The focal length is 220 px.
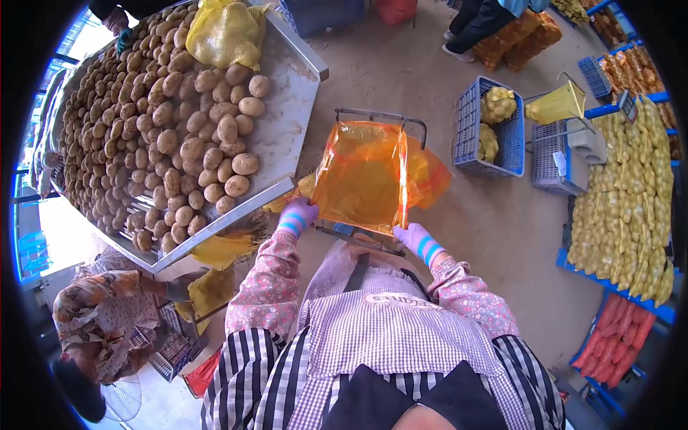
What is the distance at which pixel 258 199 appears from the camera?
1.471ft

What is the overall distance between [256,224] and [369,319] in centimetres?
58.0

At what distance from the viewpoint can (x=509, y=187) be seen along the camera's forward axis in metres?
1.253

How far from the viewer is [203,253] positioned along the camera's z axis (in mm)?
652

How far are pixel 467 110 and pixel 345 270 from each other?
3.616 ft

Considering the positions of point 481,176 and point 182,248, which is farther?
point 481,176

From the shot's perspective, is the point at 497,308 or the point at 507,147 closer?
the point at 497,308

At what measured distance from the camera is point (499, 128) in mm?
1102

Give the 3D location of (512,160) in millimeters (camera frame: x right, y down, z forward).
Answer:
(933, -325, 1009)

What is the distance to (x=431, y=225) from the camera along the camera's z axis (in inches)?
48.54

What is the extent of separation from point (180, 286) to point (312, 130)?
105.1 centimetres

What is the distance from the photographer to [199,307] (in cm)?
68.0

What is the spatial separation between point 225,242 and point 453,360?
0.685 m

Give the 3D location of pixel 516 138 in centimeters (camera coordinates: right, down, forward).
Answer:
(94.7, -44.7, 95.5)

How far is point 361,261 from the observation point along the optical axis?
0.553m

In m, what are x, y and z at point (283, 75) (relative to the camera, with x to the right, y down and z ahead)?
(-0.171, -0.351, 0.449)

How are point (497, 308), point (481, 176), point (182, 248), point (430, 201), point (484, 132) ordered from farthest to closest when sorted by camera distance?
point (481, 176)
point (484, 132)
point (430, 201)
point (182, 248)
point (497, 308)

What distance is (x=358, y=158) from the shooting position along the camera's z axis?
600mm

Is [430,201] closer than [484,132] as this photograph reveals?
Yes

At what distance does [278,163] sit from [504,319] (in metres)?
0.570

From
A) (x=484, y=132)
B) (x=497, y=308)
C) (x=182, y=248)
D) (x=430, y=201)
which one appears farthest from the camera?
(x=484, y=132)

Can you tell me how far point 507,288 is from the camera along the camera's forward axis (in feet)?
4.372

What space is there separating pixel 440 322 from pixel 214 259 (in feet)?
2.599
